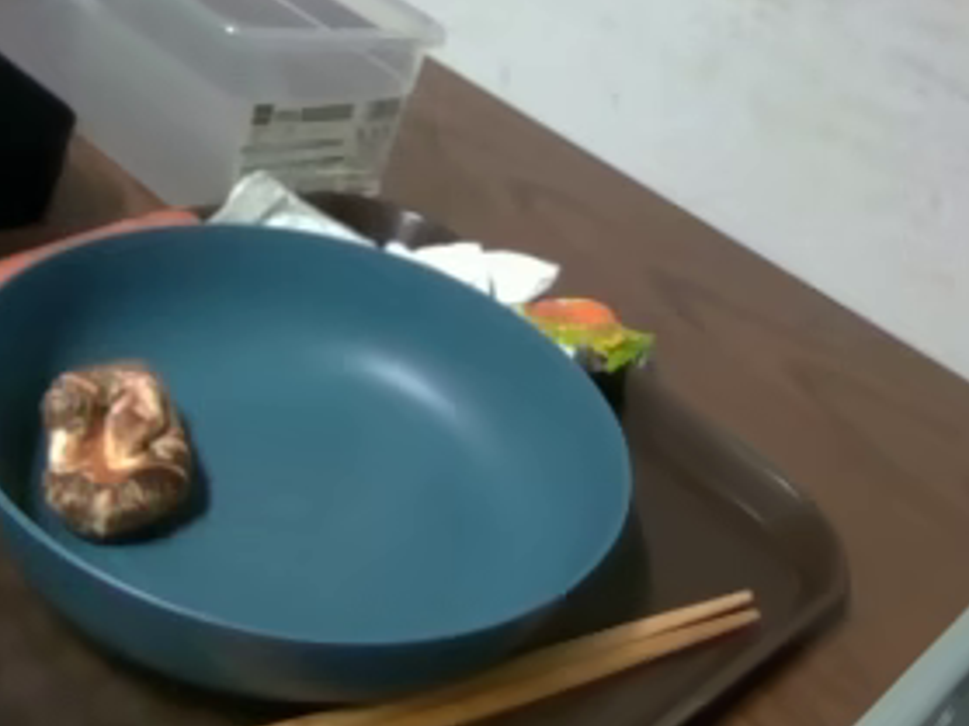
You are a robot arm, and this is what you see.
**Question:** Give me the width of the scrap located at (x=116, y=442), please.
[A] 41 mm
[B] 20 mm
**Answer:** [A] 41 mm

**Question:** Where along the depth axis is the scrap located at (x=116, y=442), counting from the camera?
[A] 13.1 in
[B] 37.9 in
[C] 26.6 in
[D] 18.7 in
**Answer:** [A] 13.1 in

